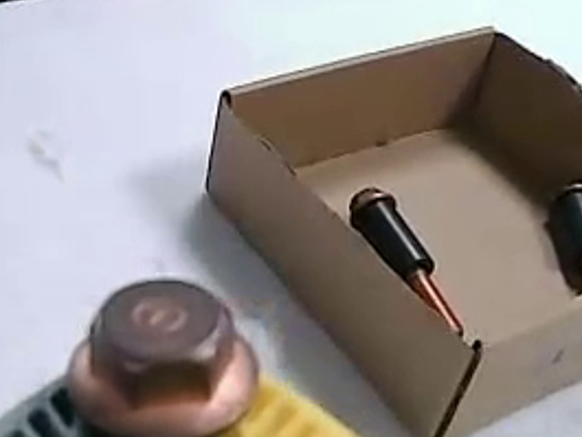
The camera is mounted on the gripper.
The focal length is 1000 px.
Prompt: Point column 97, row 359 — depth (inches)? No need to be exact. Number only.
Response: 4

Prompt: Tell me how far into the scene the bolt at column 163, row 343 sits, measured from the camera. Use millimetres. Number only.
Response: 108

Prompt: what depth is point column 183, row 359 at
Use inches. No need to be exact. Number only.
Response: 4

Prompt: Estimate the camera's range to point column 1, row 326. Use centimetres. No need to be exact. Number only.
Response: 31

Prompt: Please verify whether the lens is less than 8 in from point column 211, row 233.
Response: No.

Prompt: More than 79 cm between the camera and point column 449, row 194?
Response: No.

